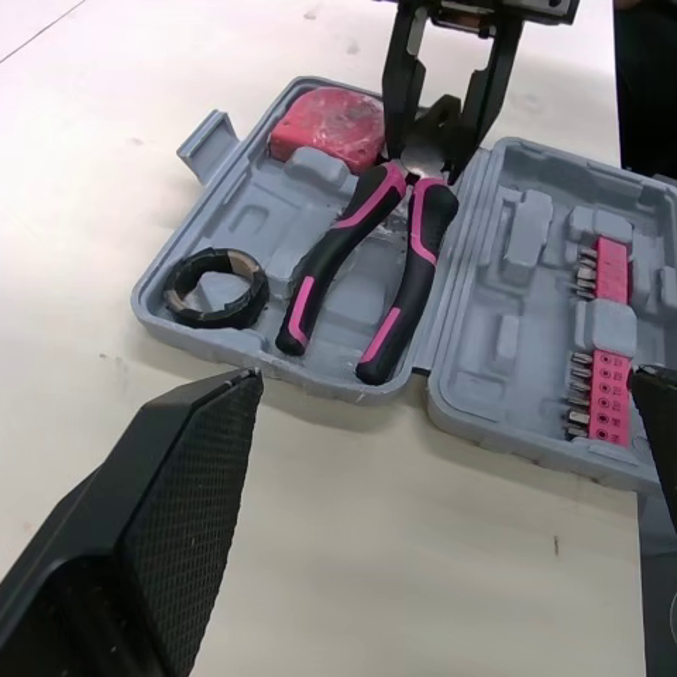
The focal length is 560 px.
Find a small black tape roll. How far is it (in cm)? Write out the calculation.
Location: (239, 313)
Endpoints: (164, 288), (267, 288)
Size in the image = 267 - 164 = 103 px
True size ~ 4.3 cm
Distance from the camera = focal length * true size / size in the image = 560 * 4.3 / 103 = 23.4 cm
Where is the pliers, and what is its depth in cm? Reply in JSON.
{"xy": [421, 162], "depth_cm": 25.9}
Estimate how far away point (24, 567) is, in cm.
5.6
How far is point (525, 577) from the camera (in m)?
0.200
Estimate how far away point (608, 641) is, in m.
0.191
